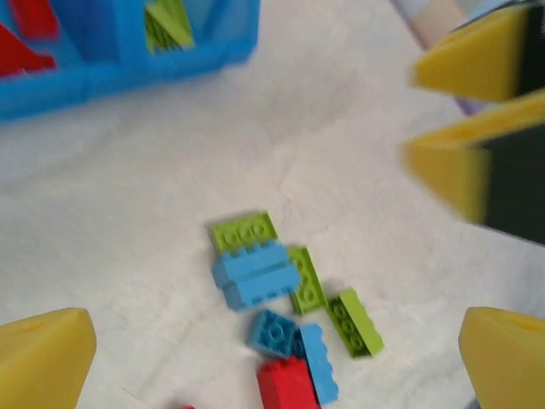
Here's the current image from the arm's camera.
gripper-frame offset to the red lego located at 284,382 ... right by 0.008 m / down by 0.195 m / forward by 0.127 m
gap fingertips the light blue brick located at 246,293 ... 0.226 m
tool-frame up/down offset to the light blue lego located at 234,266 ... down by 0.129 m
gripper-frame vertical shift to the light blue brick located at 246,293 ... down by 0.144 m
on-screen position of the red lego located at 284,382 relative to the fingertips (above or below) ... below
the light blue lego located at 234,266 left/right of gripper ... left
